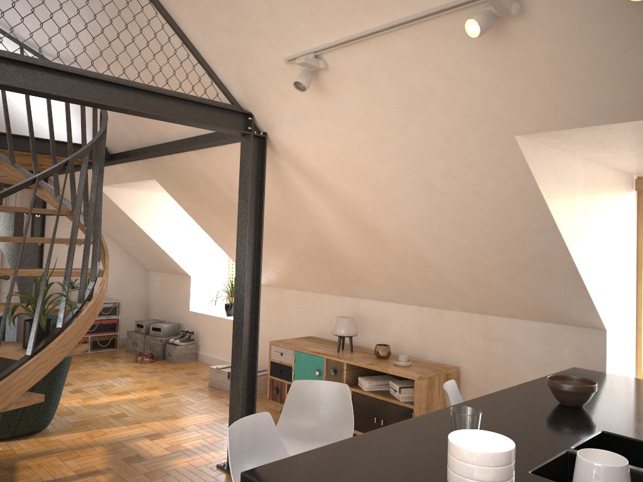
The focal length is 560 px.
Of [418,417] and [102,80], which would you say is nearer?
[418,417]

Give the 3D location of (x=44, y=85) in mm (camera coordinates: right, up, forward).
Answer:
(-1505, 715, 3020)

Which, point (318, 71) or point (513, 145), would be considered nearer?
point (513, 145)

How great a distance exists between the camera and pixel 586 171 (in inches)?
139

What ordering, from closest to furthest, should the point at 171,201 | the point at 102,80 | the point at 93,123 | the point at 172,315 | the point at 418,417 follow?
1. the point at 418,417
2. the point at 102,80
3. the point at 93,123
4. the point at 171,201
5. the point at 172,315

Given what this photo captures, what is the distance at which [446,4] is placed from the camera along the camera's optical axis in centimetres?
250

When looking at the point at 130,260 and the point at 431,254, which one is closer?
the point at 431,254

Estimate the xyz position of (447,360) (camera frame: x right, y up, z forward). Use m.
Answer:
(1.05, -1.19, 4.64)

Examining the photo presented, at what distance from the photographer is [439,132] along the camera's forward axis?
3.13 meters

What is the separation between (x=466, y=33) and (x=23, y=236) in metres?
2.61

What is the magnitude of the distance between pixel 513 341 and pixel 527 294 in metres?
0.51

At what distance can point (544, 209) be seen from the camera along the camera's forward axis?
10.4 ft

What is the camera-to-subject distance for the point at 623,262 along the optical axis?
13.1 feet

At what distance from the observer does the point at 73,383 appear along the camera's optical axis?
597cm

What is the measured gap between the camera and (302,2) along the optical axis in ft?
9.57

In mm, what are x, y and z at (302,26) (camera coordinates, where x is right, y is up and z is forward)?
(-105, 1046, 3051)

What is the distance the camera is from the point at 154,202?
725 cm

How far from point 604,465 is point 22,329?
3.52m

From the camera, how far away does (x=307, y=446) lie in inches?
106

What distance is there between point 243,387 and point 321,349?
4.11 feet

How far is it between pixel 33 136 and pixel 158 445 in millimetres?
2791

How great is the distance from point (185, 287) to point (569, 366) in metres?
5.25

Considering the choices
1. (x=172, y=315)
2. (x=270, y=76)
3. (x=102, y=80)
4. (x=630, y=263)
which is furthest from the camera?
(x=172, y=315)
